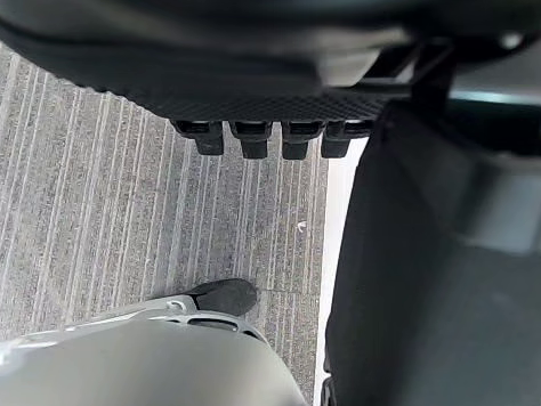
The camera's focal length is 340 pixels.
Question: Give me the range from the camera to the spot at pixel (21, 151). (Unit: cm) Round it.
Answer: Depth: 58 centimetres.

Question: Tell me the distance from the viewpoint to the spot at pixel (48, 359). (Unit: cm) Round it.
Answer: I'd say 10 centimetres.

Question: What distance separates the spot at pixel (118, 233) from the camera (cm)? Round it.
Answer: 58 centimetres or so.

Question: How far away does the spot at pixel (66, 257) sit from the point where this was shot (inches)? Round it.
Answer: It's about 22 inches away.

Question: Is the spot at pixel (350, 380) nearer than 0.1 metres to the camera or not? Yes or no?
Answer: Yes.

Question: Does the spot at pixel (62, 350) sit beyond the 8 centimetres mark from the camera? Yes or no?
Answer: Yes.

